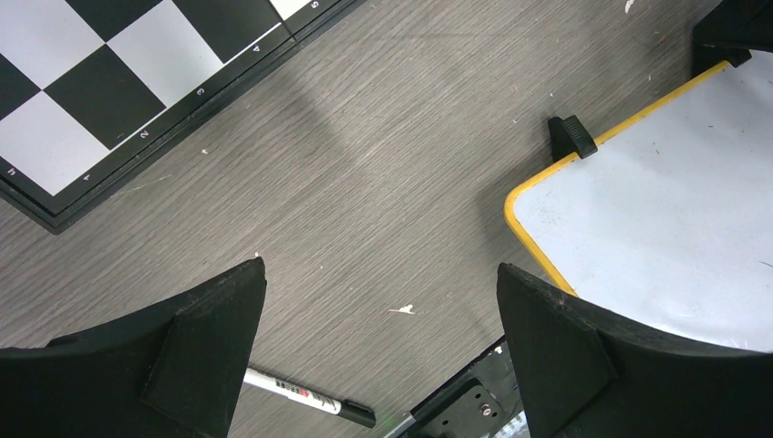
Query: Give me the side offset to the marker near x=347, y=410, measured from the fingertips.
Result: 3.0 cm left
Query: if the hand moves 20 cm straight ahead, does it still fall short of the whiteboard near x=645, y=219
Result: nope
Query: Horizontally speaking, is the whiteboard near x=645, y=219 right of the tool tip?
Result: yep
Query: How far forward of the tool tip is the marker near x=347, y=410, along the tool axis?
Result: around 0.8 cm
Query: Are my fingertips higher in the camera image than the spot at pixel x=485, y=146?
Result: nope
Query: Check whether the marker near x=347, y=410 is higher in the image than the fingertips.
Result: nope
